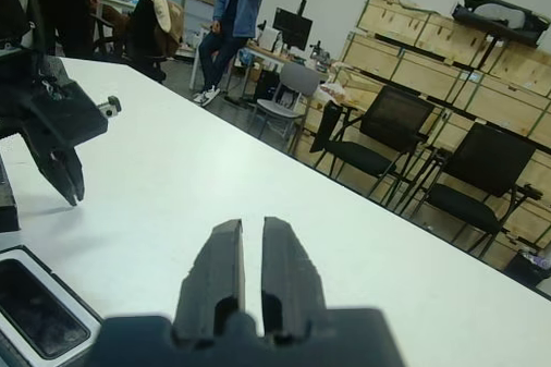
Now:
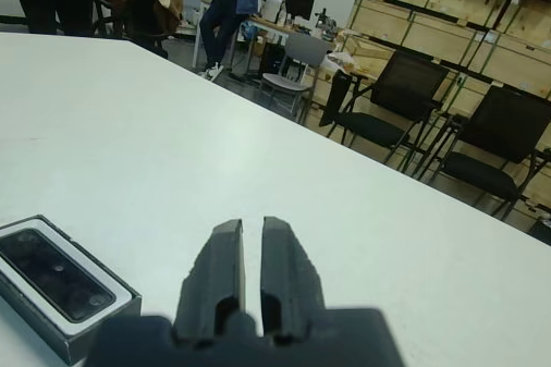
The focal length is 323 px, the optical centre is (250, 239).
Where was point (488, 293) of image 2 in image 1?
[459, 333]
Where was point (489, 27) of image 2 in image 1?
[474, 67]
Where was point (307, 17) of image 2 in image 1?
[302, 48]
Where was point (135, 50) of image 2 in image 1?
[132, 74]
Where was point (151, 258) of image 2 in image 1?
[131, 290]
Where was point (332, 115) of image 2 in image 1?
[323, 143]
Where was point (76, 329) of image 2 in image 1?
[48, 366]
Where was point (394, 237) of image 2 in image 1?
[372, 274]
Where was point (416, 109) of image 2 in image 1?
[403, 141]
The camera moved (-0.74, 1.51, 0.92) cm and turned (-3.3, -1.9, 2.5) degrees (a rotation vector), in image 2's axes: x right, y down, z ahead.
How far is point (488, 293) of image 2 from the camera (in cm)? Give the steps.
Same point in image 1: (459, 333)
Lens distortion: small
Corrected for the turn = (459, 333) rotated by (3.3, 1.9, -2.5) degrees = (475, 306)
Disparity in x = 475 − 488 = -13 px
Pixels from centre = 475 − 250 = 225 px
Depth = (focal length × move right − pixels from centre × move ahead) / disparity = (323 × (-0.74) − 225 × 0.92) / (-13) = (-239.02 − 207) / (-13) = -446.02 / (-13) = 34.3 cm
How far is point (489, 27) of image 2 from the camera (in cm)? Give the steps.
Same point in image 1: (474, 67)
Lens distortion: small
Corrected for the turn = (474, 67) rotated by (3.3, 1.9, -2.5) degrees = (490, 27)
Disparity in x = 490 − 489 = 1 px, too small to triangulate
Depth ≈ 225.3 cm
